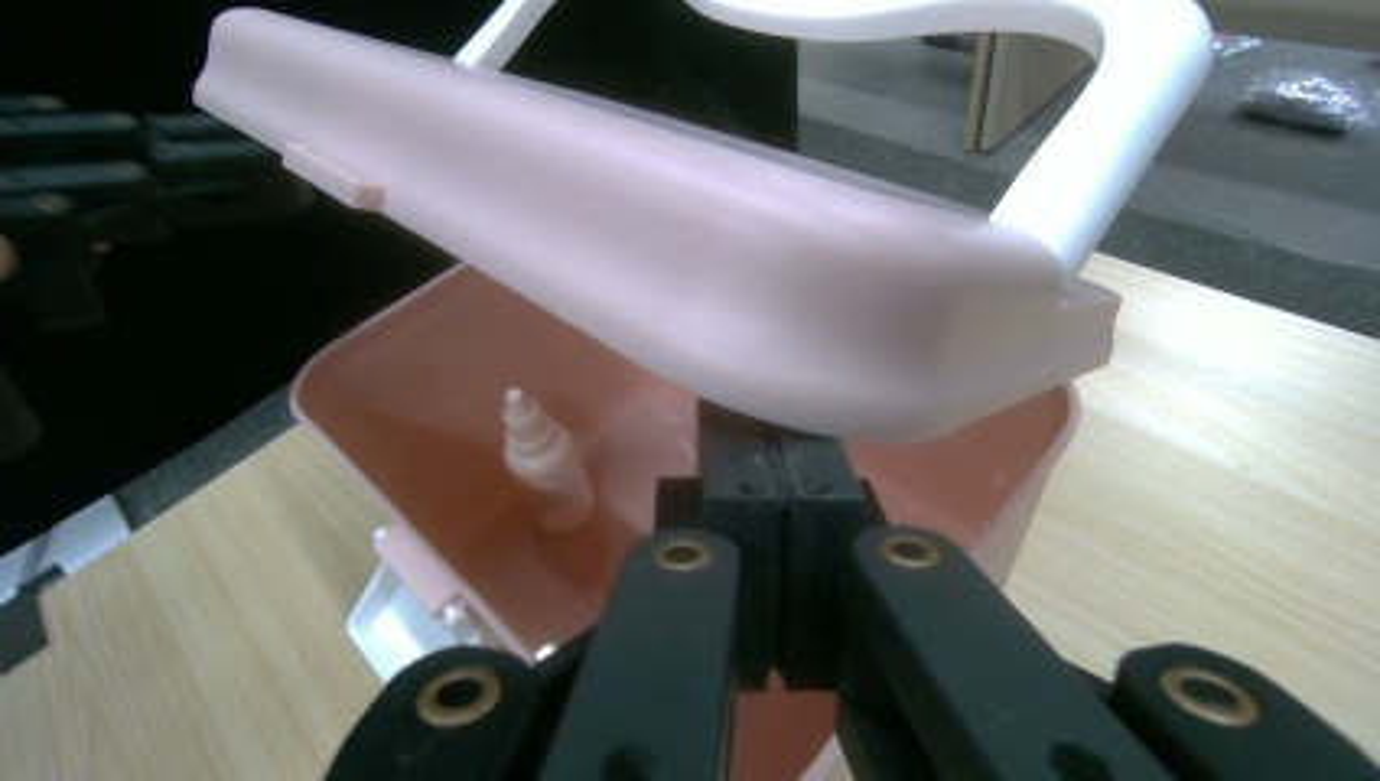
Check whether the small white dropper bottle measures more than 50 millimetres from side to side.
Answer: no
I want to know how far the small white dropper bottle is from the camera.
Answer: 299 millimetres
